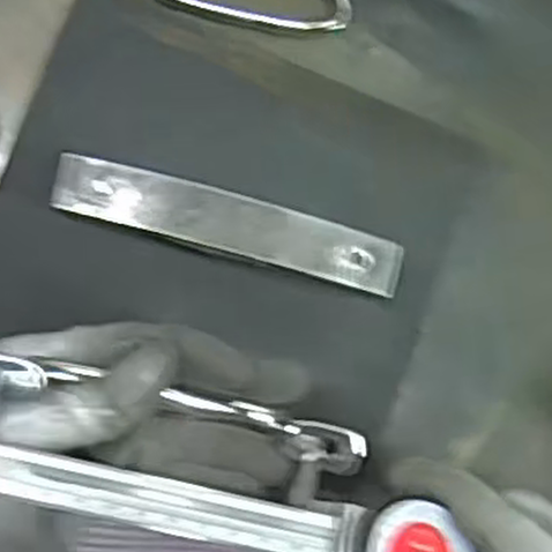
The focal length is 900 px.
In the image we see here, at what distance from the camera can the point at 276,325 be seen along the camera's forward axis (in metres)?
0.413

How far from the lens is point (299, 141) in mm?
424

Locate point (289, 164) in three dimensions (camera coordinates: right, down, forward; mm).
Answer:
(6, -52, 424)

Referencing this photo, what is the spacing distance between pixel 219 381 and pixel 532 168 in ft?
0.707

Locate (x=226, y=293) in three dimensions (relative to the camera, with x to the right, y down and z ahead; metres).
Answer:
(-0.022, 0.008, 0.410)

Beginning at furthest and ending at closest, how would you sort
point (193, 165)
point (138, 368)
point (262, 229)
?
point (193, 165) → point (262, 229) → point (138, 368)

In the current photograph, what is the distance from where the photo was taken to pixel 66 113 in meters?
0.406

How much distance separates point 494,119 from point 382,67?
61mm

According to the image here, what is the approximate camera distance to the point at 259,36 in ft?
1.386

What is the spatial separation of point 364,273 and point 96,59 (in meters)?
0.157

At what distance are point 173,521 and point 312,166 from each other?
0.200 meters

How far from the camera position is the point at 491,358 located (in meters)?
0.444

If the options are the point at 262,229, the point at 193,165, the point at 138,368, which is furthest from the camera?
the point at 193,165

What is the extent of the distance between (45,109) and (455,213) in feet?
0.657

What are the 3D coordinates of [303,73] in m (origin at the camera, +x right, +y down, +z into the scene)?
(0.013, -0.095, 0.424)

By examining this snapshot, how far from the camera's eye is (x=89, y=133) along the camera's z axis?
407 mm

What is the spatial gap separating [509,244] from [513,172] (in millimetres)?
35

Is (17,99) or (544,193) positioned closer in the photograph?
(17,99)

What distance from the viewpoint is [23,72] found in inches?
16.06

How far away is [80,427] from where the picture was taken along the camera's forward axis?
0.296 m

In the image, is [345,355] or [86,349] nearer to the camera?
[86,349]

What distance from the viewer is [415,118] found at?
433 mm

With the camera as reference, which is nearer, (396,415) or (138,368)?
(138,368)
